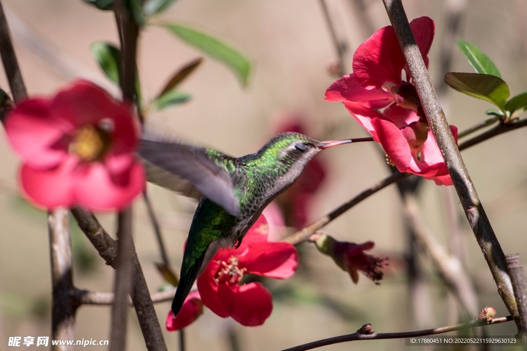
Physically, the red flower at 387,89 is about 51 mm in length.
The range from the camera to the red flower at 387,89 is 236 mm.
